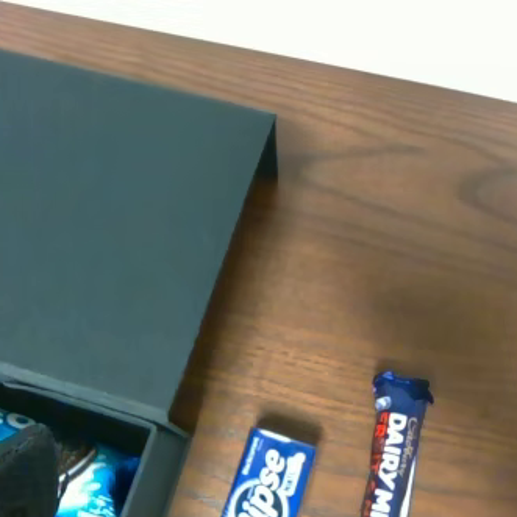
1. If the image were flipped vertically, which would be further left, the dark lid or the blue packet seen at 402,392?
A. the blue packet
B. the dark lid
B. the dark lid
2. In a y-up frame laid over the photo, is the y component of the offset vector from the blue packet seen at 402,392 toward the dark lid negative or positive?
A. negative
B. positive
B. positive
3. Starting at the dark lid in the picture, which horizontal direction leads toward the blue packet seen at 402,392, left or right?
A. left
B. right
B. right
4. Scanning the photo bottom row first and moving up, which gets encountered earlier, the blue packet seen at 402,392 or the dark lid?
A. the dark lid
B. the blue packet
B. the blue packet
